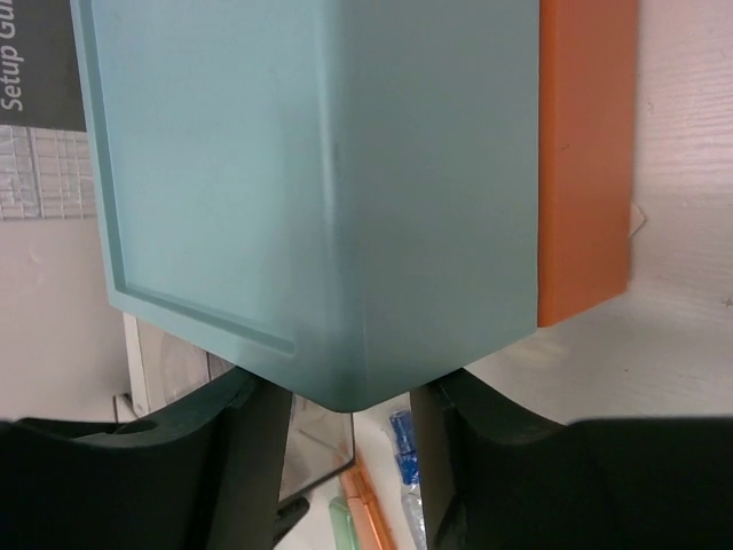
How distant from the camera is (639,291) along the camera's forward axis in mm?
175

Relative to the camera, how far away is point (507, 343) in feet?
0.385

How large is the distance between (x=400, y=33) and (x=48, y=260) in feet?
3.028

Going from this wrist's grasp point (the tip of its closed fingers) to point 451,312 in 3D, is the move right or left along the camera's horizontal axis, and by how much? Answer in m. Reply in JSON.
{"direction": "right", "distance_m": 0.024}

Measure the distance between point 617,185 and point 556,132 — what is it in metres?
0.051

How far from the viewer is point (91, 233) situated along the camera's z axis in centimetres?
84.1

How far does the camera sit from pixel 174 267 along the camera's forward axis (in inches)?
5.24

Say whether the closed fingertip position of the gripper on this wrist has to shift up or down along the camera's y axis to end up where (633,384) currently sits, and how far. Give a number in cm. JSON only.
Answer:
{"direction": "down", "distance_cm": 2.4}

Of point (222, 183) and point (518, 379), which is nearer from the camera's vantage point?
point (222, 183)

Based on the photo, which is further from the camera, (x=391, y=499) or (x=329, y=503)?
(x=329, y=503)

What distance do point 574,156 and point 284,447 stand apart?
11.3 cm

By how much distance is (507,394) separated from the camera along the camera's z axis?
0.226 meters

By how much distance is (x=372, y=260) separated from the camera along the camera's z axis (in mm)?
83

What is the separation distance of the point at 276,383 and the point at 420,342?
0.103 ft

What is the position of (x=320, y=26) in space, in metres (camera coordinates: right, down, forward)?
(-0.008, -0.042, 0.075)

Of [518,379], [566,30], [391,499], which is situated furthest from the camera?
[391,499]

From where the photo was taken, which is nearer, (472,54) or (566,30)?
(472,54)

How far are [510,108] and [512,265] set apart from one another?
0.039 m

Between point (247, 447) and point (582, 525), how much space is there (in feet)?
0.205

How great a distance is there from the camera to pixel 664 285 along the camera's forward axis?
16.9 cm

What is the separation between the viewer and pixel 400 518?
0.301m

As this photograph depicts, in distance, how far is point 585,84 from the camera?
5.25 inches

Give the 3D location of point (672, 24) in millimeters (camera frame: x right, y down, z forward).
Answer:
(106, -89, 157)

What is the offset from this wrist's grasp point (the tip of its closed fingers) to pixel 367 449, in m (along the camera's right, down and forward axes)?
(0.004, 0.101, 0.169)

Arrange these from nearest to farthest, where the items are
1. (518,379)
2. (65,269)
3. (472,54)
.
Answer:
(472,54) → (518,379) → (65,269)

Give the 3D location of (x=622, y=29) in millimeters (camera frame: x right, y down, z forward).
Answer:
(85, -83, 149)

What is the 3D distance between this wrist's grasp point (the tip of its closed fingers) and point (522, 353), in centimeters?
10.6
